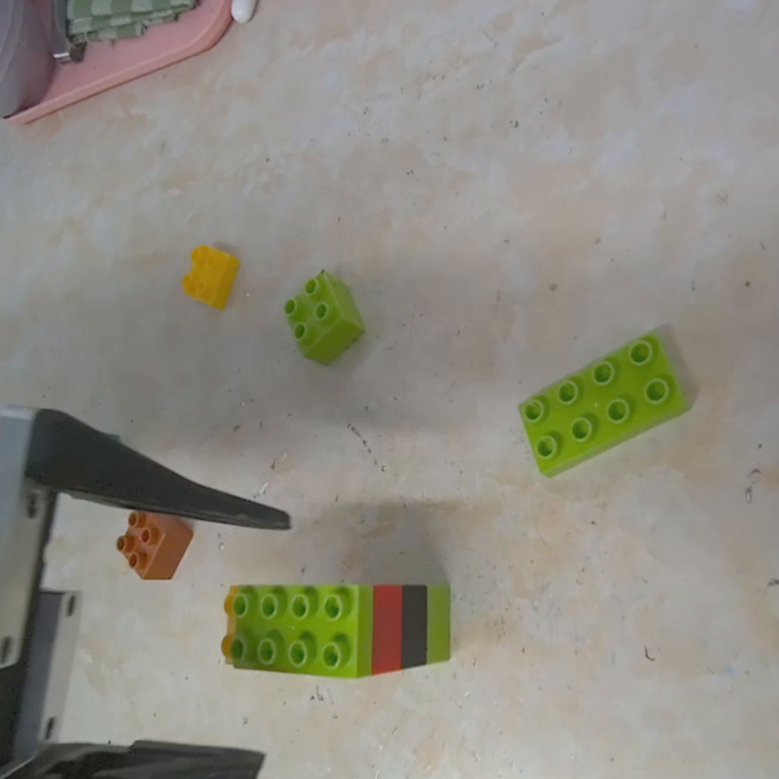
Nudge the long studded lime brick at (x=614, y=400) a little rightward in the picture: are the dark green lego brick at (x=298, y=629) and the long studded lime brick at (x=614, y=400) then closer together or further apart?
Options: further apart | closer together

further apart

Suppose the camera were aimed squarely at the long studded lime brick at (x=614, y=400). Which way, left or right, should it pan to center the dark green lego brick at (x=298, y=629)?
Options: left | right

left

